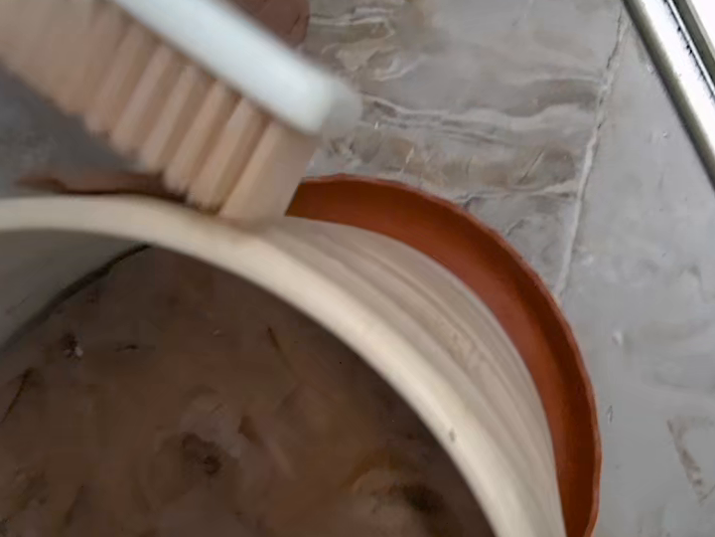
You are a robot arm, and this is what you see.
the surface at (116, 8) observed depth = 12.0 centimetres.
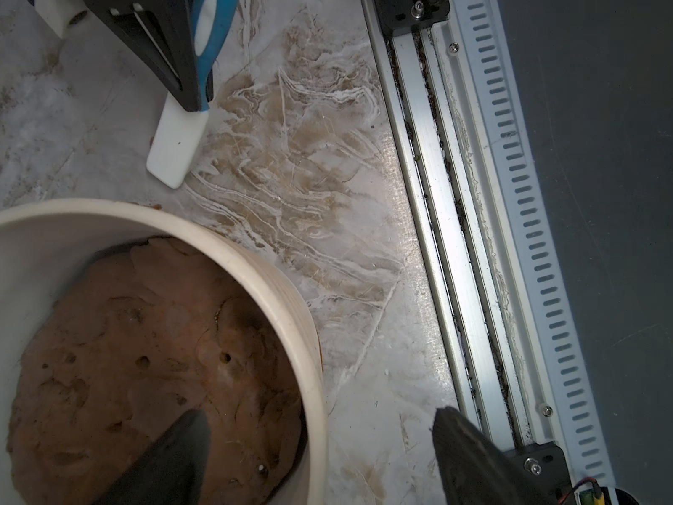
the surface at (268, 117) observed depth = 29.5 centimetres.
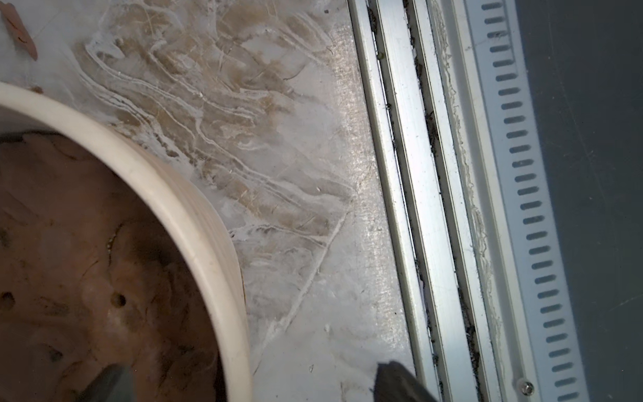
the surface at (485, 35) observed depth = 31.0 centimetres.
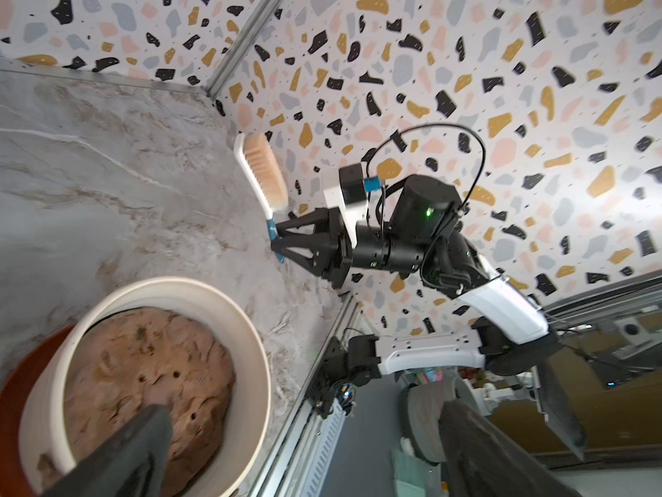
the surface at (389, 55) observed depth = 68.4 centimetres.
